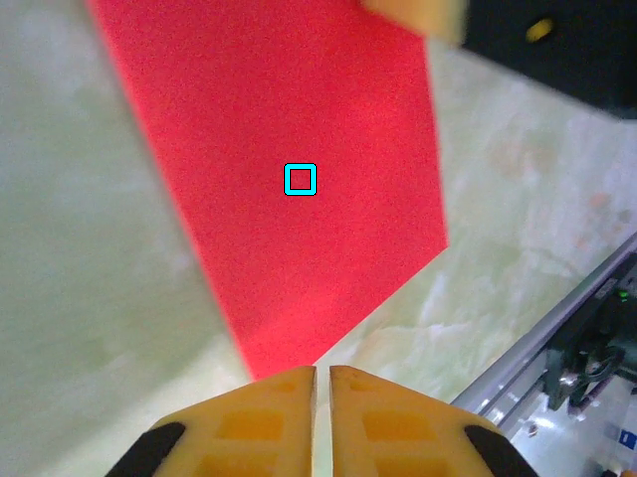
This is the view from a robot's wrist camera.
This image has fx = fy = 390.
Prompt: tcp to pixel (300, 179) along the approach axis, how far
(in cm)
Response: 3.5

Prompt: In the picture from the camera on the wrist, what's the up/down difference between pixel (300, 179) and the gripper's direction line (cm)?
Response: up 3.3

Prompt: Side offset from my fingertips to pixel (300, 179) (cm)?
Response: left 0.7

